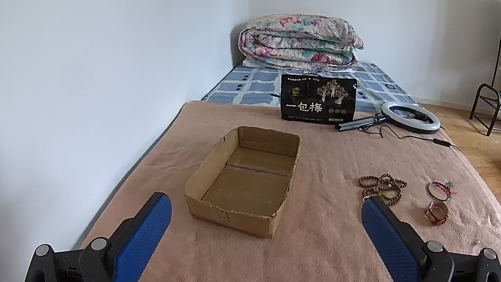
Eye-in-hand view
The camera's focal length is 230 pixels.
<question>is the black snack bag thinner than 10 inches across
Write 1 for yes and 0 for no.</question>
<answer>1</answer>
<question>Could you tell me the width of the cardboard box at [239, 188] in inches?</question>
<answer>About 7.3 inches</answer>
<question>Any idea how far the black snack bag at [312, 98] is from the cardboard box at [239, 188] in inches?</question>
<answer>About 14.9 inches</answer>
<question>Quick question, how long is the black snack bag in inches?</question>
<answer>About 9.3 inches</answer>
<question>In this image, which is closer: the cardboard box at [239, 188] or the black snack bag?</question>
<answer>The cardboard box</answer>
